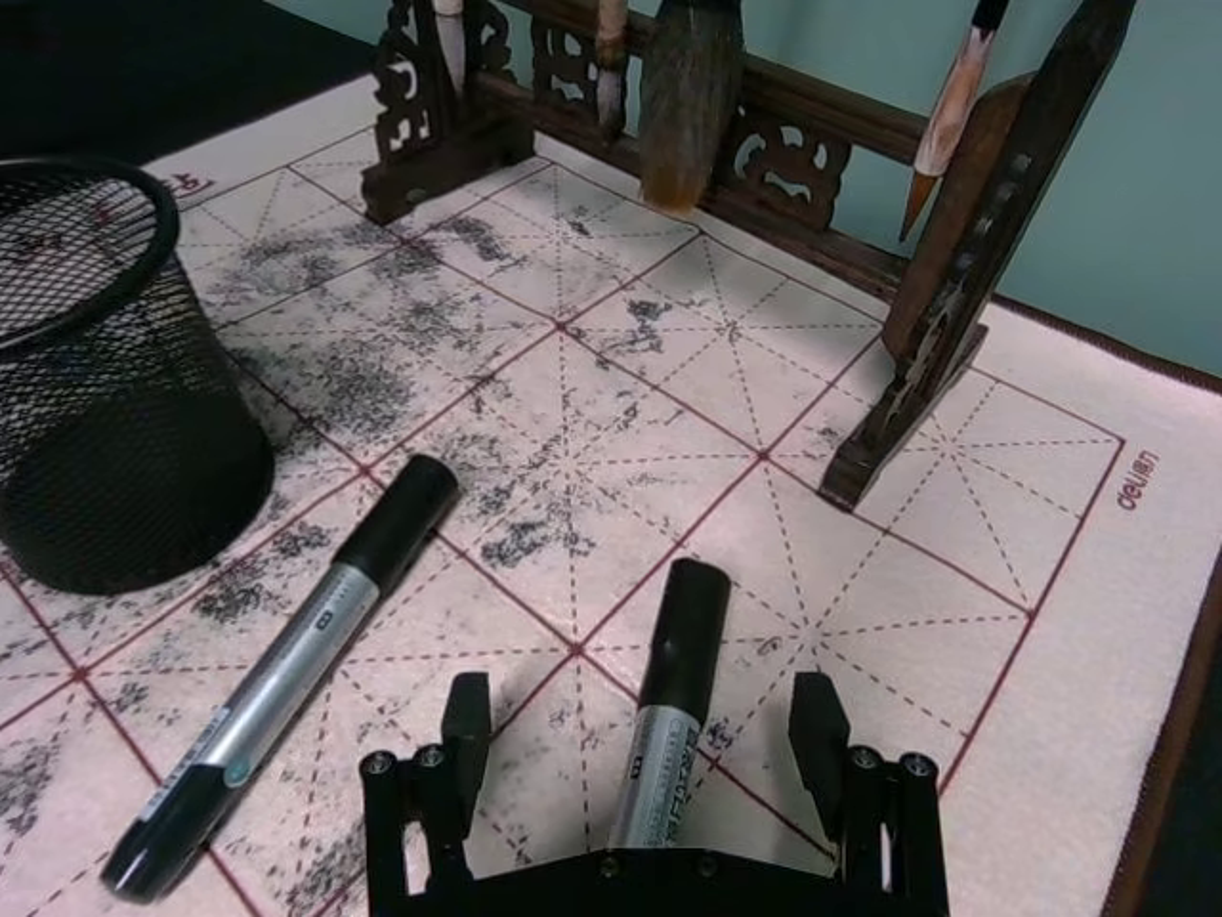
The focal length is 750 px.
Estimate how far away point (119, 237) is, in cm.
21.8
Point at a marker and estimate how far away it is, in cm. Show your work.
Position in the image: (367, 572)
Opposite edges: (257, 663), (306, 699)
Size in the image = sqrt((306 - 257)**2 + (699 - 663)**2) = 61 px
True size ~ 1.7 cm
Depth = focal length * true size / size in the image = 750 * 1.7 / 61 = 20.9 cm
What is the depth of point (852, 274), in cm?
26.2
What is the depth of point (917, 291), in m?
0.238
